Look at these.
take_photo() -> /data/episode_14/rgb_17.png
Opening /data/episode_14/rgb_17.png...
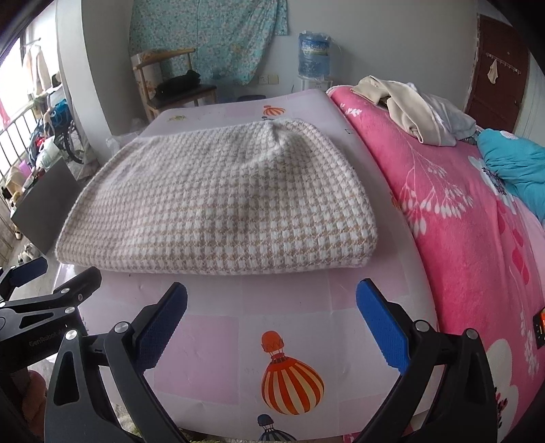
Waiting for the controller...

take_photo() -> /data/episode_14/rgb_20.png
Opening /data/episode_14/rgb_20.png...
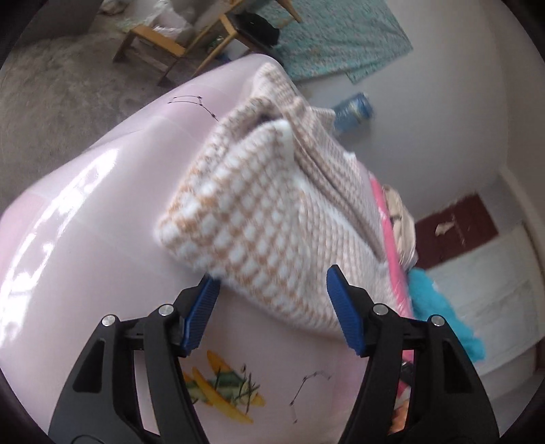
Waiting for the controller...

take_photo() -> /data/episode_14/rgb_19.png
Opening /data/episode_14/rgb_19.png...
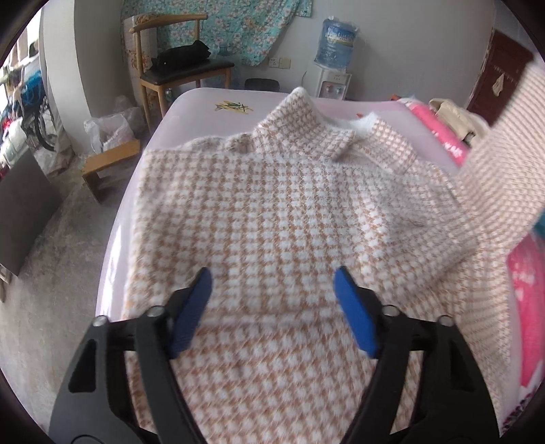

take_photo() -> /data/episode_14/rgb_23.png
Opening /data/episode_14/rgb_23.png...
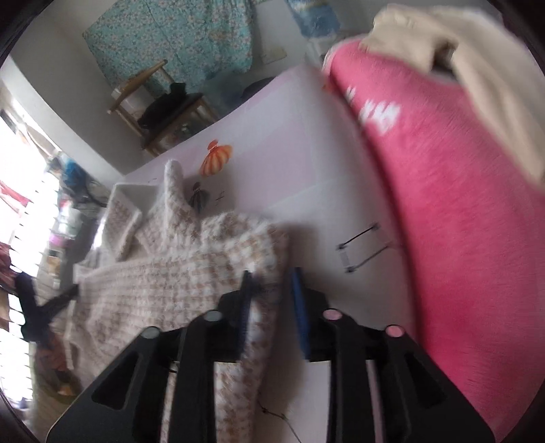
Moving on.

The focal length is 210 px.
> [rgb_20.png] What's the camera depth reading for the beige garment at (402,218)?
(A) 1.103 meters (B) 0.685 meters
B
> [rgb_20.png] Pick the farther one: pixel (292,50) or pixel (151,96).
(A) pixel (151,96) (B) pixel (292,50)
B
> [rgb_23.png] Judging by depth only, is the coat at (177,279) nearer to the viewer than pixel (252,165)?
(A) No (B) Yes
B
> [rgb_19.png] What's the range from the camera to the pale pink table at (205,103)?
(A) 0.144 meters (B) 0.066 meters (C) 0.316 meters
C
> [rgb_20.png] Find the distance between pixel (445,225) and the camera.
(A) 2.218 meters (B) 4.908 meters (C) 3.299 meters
A
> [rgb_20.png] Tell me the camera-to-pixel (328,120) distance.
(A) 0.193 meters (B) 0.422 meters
B
